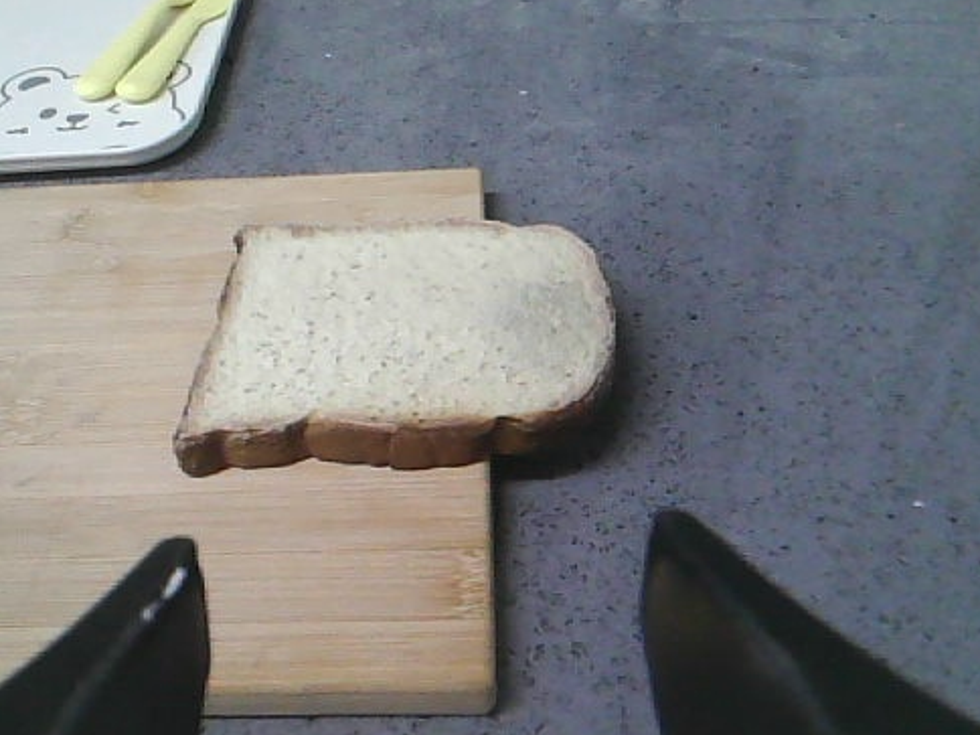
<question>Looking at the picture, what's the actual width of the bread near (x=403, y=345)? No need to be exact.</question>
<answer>14 cm</answer>
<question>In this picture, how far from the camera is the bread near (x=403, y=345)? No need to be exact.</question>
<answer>33 cm</answer>
